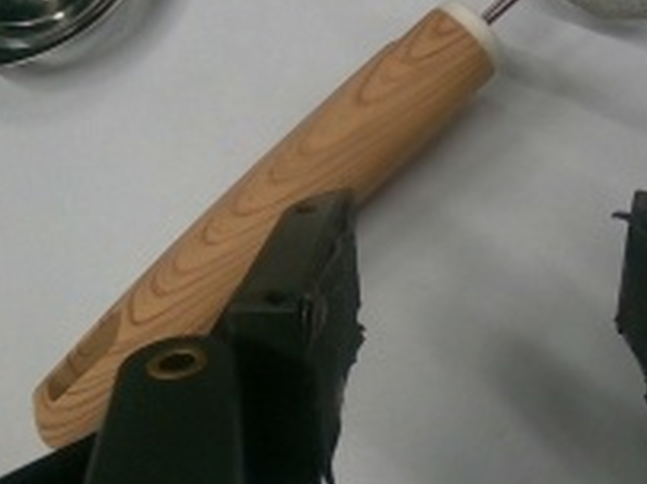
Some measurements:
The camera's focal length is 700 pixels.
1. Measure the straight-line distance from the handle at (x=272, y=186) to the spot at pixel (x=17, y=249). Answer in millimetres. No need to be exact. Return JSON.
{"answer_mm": 85}
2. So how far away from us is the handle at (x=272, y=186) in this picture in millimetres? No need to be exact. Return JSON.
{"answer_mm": 140}
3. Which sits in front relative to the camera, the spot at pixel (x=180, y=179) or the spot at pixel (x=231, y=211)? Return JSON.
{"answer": "spot at pixel (x=231, y=211)"}
